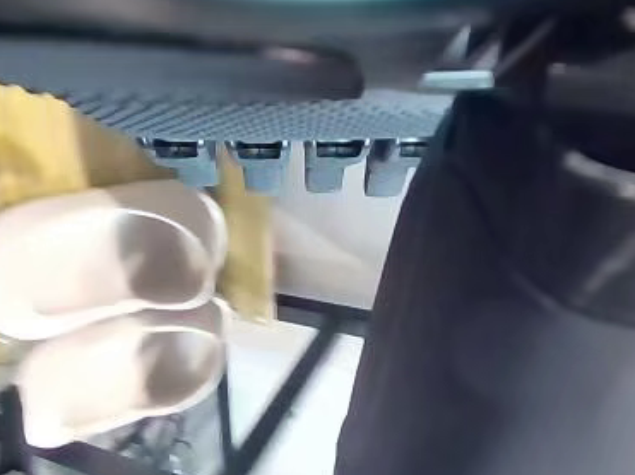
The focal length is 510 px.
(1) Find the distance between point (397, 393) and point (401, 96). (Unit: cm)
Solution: ~3.4 cm
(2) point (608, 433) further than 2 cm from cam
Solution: yes
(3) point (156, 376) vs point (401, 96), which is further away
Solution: point (156, 376)
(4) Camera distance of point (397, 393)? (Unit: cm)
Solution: ~6.1 cm
